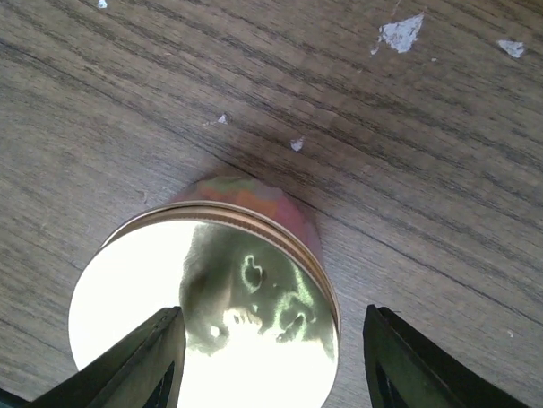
closer one? the spot at pixel (398,66) / the round gold lid located at (207,327)
A) the spot at pixel (398,66) B) the round gold lid located at (207,327)
B
closer one? the spot at pixel (64,163) / the spot at pixel (478,47)
A) the spot at pixel (64,163) B) the spot at pixel (478,47)
B
closer one? the spot at pixel (212,182) / the spot at pixel (56,231)
A) the spot at pixel (212,182) B) the spot at pixel (56,231)
A
Measure how far the spot at pixel (398,66) and the round gold lid located at (207,327) are from each other.
A) 172 millimetres B) 121 millimetres
B
Give the depth of the spot at pixel (325,222) relative to the camera.
A) 101 millimetres B) 158 millimetres
B
Find the depth of the spot at pixel (441,220).
A) 153 millimetres B) 503 millimetres C) 912 millimetres D) 278 millimetres
A
What is the direct line distance between the spot at pixel (478,47) and the spot at pixel (56,231)?
A) 406 millimetres B) 288 millimetres C) 205 millimetres
C
Compute the norm of the vector from the spot at pixel (441,220) to the spot at pixel (64,163).
A) 46 millimetres B) 174 millimetres C) 112 millimetres D) 72 millimetres
B
